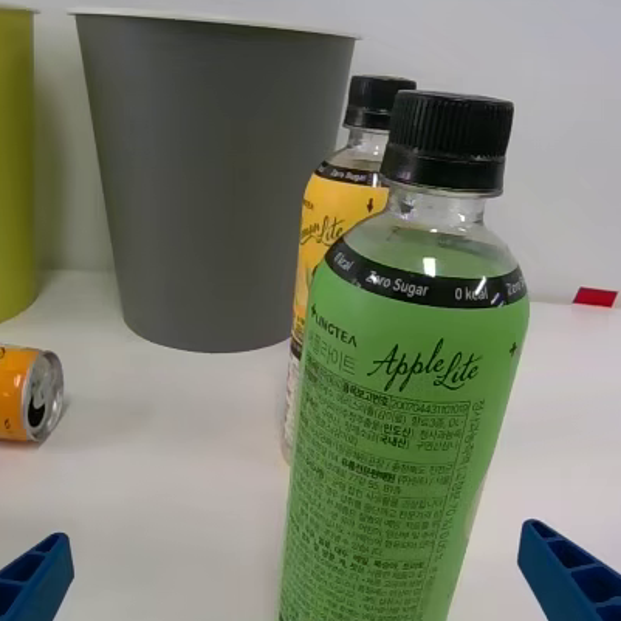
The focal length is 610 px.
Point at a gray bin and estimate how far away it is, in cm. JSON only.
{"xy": [206, 183], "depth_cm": 40.3}
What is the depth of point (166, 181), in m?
0.405
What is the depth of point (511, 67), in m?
0.531
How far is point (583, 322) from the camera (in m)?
0.597
